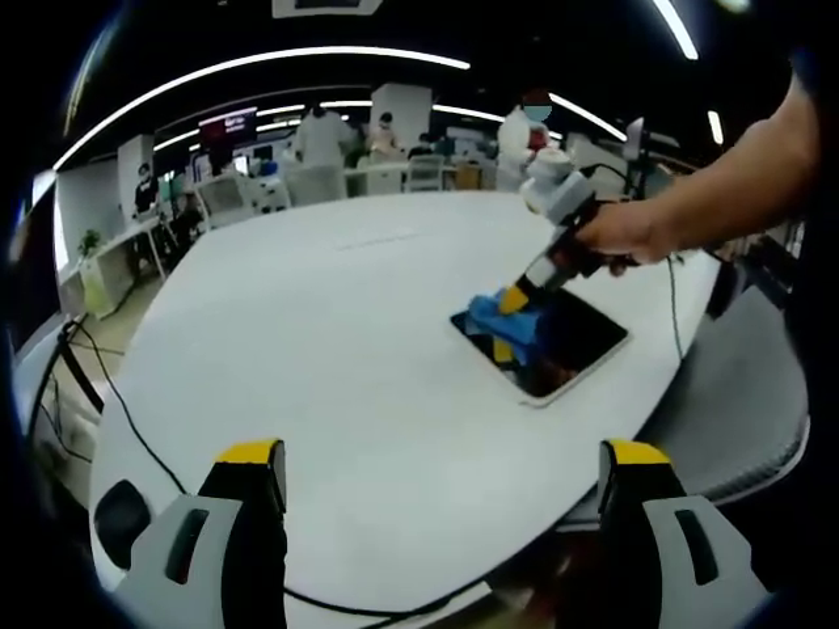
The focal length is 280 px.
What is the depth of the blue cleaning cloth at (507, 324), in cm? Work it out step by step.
True size ~ 9.2 cm
Edges: (469, 303), (535, 339)
Size in pixels = sqrt((535 - 469)**2 + (339 - 303)**2) = 75 px
Distance = focal length * true size / size in pixels = 280 * 9.2 / 75 = 34.3 cm
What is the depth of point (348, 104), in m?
4.33
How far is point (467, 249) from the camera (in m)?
0.58
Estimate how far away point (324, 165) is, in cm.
152.1
